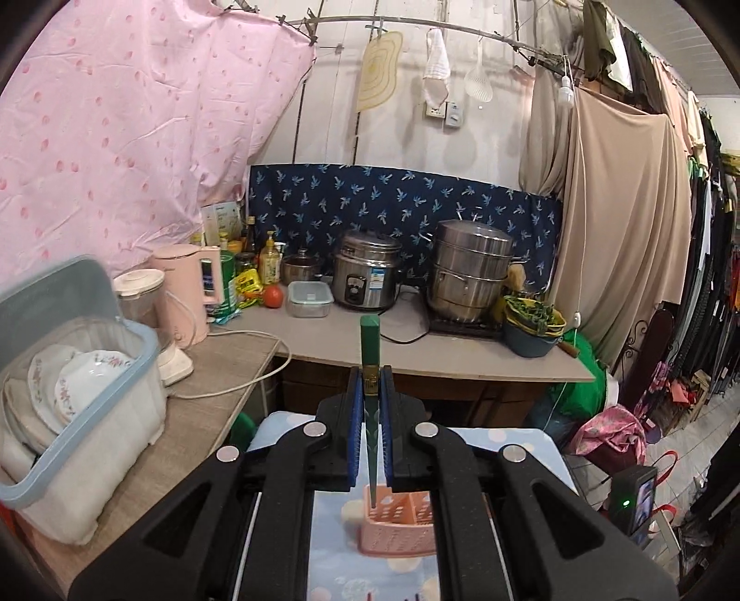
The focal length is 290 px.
Operator: which one closer to camera, the pink perforated utensil holder at (399, 529) or the steel pot at (458, 297)?
Robot: The pink perforated utensil holder.
Operator: Measure longest side of the steel pot at (458, 297).
Robot: ~233 mm.
